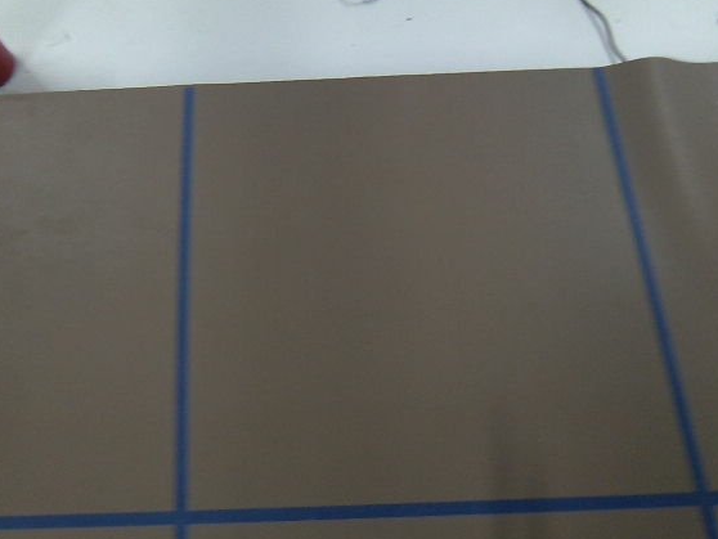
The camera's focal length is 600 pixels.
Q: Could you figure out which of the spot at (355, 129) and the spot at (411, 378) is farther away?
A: The spot at (355, 129), it's more distant.
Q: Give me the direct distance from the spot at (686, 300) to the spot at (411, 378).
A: approx 0.242 m
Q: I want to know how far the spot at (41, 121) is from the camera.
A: 0.574 m or so.
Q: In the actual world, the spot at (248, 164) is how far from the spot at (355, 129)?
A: Straight line: 0.106 m.
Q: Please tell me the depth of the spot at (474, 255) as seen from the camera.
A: 0.524 m or so.
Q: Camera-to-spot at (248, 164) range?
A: Approximately 0.557 m.
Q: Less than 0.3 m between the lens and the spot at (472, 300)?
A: no
